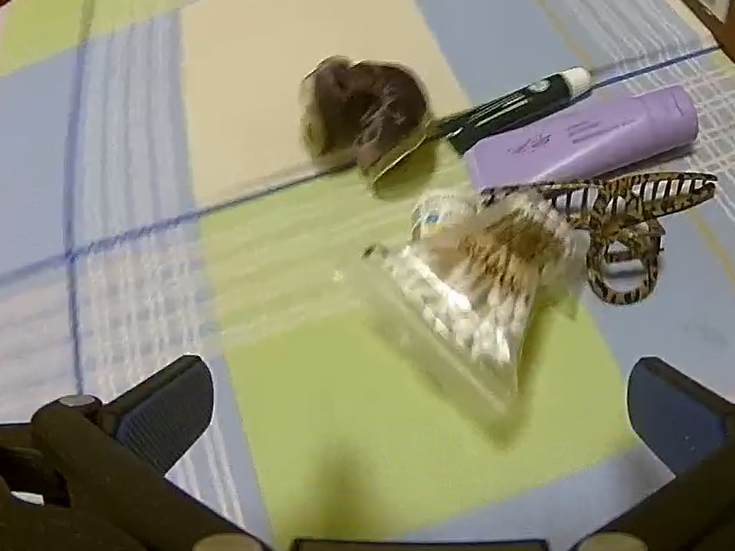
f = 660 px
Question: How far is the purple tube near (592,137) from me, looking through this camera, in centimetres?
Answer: 29.3 centimetres

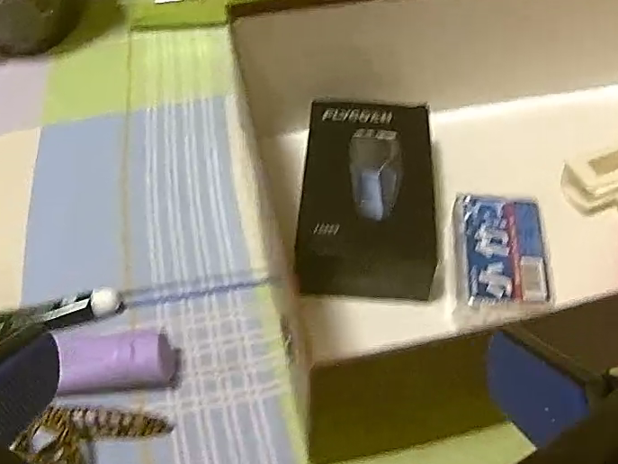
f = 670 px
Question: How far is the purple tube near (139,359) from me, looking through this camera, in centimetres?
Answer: 34.1 centimetres

